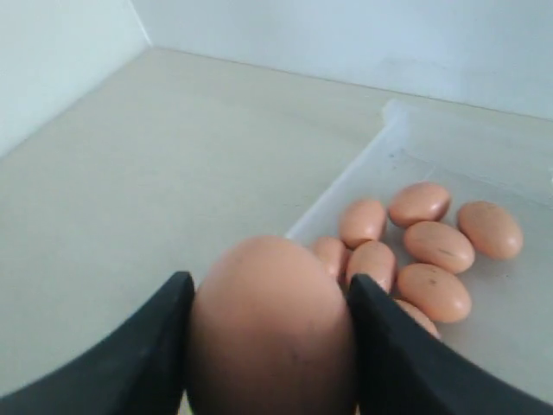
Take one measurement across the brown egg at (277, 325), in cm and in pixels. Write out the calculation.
Physical size ≈ 3.8 cm
Endpoints: (189, 325), (352, 325)
Size in the image = 352 - 189 = 163 px
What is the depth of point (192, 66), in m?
0.82
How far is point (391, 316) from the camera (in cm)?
9.3
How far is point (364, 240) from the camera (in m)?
0.39
